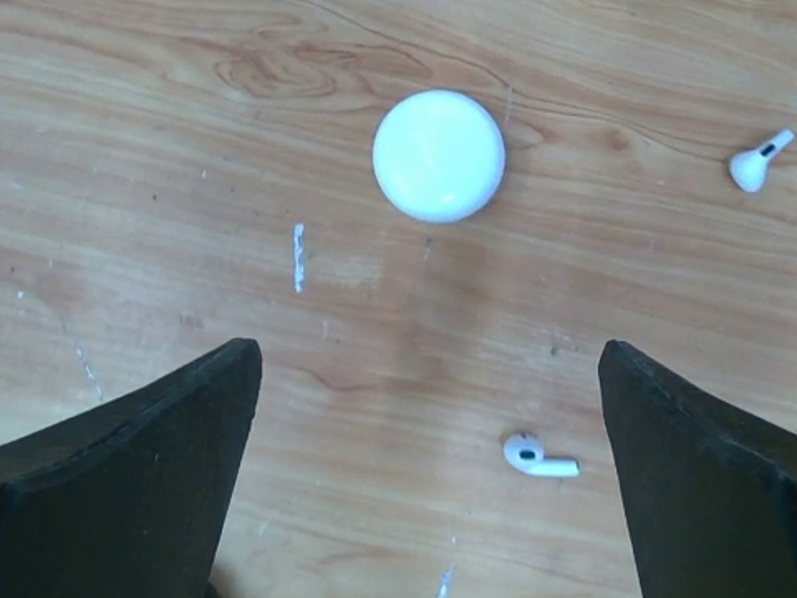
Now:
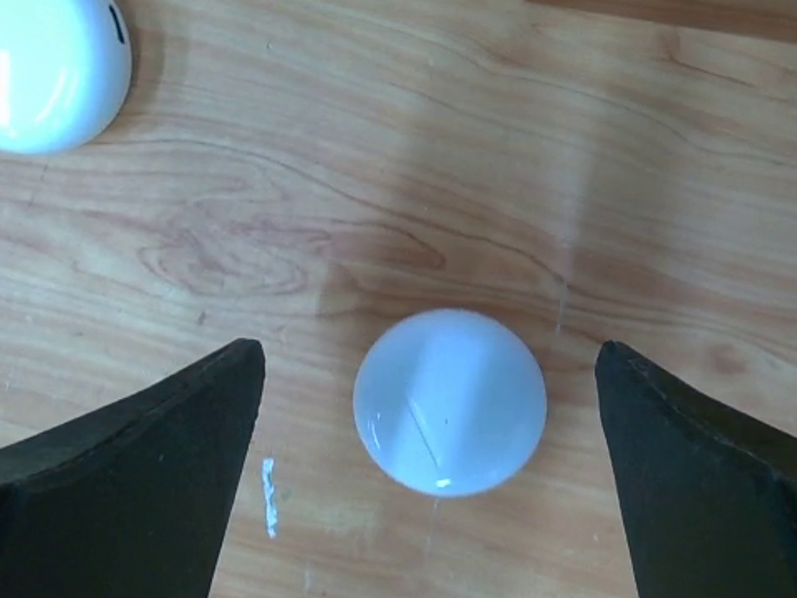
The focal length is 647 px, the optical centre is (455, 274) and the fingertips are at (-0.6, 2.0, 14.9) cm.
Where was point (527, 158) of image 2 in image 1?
[482, 7]
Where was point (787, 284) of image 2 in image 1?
[648, 89]
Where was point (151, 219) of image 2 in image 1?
[226, 43]
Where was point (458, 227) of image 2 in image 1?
[440, 51]
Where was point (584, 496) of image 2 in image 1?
[533, 244]
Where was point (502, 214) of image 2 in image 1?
[469, 42]
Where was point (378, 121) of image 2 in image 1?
out of view
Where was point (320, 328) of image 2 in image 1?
[344, 120]
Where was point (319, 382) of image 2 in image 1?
[341, 161]
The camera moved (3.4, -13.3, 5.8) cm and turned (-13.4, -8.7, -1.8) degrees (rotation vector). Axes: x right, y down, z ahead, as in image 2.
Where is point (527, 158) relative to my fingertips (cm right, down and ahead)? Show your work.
In image 1: (482, 7)
Lens distortion: small
With the camera's turn undone = (482, 7) rotated by (13.4, 8.7, 1.8) degrees = (606, -199)
Disparity in y = -199 - 158 = -357 px
Pixels from centre = -199 - 274 = -473 px
Depth = (focal length · move down - pixels from centre · move ahead) / disparity = (647 · (-13.3) - (-473) · 5.8) / (-357) = (-8605.1 - (-2743.4)) / (-357) = -5861.7 / (-357) = 16.4 cm
Right of the camera = (x - centre x) · depth / focal length = (527 - 455) · 16.4 / 647 = 1.8 cm
Down from the camera = (y - centre y) · depth / focal length = (158 - 274) · 16.4 / 647 = -2.9 cm
Offset = (right, down, depth) - fingertips = (1.8, -2.9, 16.4) - (-0.6, 2.0, 14.9) = (2.4, -4.9, 1.5) cm
Between the fingers? no
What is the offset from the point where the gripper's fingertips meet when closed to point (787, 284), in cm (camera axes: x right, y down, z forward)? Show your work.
In image 1: (648, 89)
Lens distortion: small
With the camera's turn undone = (648, 89) rotated by (13.4, 8.7, 1.8) degrees = (799, -100)
Disparity in y = -100 - 284 = -384 px
Pixels from centre = -100 - 274 = -374 px
Depth = (focal length · move down - pixels from centre · move ahead) / disparity = (647 · (-13.3) - (-374) · 5.8) / (-384) = (-8605.1 - (-2169.2)) / (-384) = -6435.9 / (-384) = 16.8 cm
Right of the camera = (x - centre x) · depth / focal length = (787 - 455) · 16.8 / 647 = 8.6 cm
Down from the camera = (y - centre y) · depth / focal length = (284 - 274) · 16.8 / 647 = 0.3 cm
Offset = (right, down, depth) - fingertips = (8.6, 0.3, 16.8) - (-0.6, 2.0, 14.9) = (9.2, -1.7, 1.9) cm
Between the fingers? no
